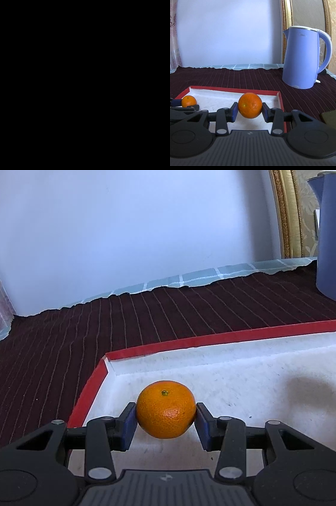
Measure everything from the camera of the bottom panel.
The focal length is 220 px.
Operator: What depth does the camera see the mandarin located at column 166, row 409 at? In inches, please.
Robot: roughly 5.2in
Operator: Can the hand, opened 2.5in, get around the mandarin located at column 166, row 409?
Robot: yes
